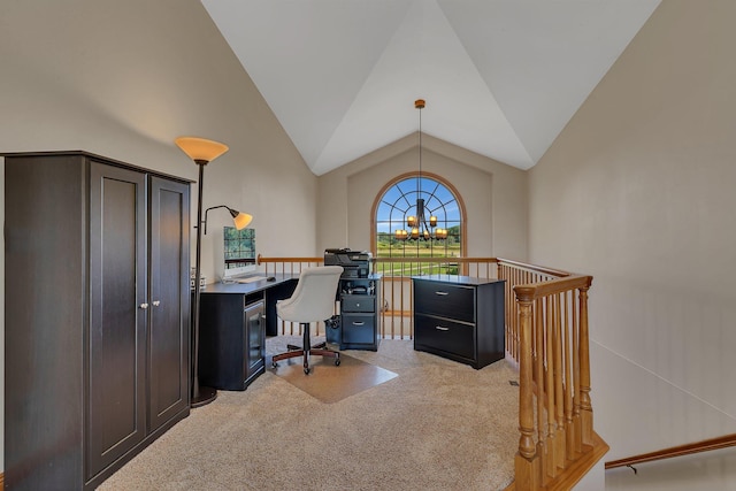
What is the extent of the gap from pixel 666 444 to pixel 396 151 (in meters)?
5.70

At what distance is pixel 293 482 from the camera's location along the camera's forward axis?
1657 millimetres

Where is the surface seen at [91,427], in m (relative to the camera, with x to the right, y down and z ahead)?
(-1.28, 0.84, 1.59)

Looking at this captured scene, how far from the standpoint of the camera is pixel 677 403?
2.26m

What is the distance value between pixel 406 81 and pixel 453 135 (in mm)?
1873

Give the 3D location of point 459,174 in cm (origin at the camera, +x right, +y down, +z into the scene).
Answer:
(184, -144, 694)

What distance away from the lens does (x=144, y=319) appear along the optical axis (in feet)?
6.35

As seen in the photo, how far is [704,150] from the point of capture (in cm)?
210

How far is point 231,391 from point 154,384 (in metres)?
0.73

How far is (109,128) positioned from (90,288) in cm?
122

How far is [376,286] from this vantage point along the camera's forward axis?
364 centimetres

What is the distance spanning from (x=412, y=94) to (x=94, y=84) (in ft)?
12.7

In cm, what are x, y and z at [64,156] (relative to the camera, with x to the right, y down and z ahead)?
(-136, -40, 155)

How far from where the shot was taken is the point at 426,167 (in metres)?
7.03

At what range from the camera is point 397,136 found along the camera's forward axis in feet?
21.5

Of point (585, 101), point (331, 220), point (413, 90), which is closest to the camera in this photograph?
point (585, 101)

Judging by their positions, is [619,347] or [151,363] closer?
[151,363]

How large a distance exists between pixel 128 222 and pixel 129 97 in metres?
1.14

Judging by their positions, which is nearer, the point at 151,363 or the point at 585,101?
the point at 151,363

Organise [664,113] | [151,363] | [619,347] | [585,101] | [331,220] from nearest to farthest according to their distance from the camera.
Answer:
[151,363] < [664,113] < [619,347] < [585,101] < [331,220]

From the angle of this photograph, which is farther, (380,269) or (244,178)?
(380,269)

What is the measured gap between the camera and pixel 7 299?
158cm

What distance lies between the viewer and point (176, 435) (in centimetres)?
205
